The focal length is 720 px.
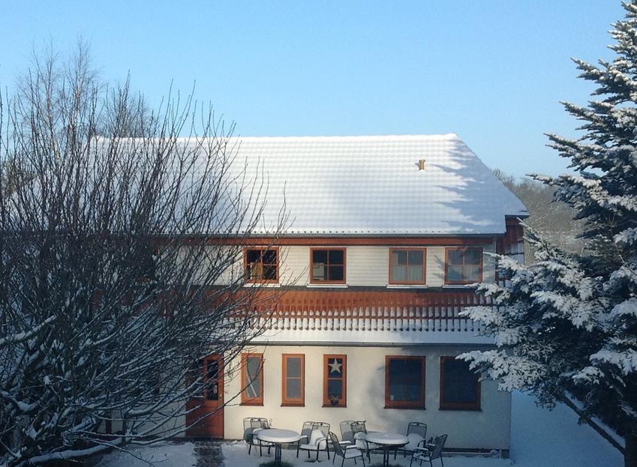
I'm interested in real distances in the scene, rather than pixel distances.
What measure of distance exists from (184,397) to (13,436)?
232 centimetres

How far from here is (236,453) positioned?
62.9ft

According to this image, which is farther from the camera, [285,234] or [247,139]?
[247,139]

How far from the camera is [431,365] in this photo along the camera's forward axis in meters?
19.6

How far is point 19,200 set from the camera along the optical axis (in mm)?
9635

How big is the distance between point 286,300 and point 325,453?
4191mm

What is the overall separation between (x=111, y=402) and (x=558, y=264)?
364 inches

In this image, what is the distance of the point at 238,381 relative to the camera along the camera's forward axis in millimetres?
20405

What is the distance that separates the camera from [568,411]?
80.5 ft

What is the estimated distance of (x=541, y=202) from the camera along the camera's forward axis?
77575 millimetres

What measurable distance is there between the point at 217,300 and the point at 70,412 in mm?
3735

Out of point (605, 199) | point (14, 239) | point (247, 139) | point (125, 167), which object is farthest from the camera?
point (247, 139)

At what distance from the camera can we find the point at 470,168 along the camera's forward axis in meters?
23.3

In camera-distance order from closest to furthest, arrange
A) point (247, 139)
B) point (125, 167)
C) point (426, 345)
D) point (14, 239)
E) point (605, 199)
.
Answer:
point (14, 239) < point (125, 167) < point (605, 199) < point (426, 345) < point (247, 139)

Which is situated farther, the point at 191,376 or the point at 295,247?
the point at 295,247

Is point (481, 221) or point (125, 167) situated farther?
point (481, 221)

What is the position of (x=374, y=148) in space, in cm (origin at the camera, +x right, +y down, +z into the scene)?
(195, -296, 2514)

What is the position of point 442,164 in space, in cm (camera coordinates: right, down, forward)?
(404, -225, 2371)

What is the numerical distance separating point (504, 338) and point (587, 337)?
1.71 metres

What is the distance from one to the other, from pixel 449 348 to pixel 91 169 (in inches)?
472

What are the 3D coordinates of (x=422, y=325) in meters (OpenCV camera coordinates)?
(2.78, 2.46, 19.37)

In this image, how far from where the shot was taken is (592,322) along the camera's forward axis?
14270 millimetres

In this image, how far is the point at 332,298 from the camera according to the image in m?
19.9
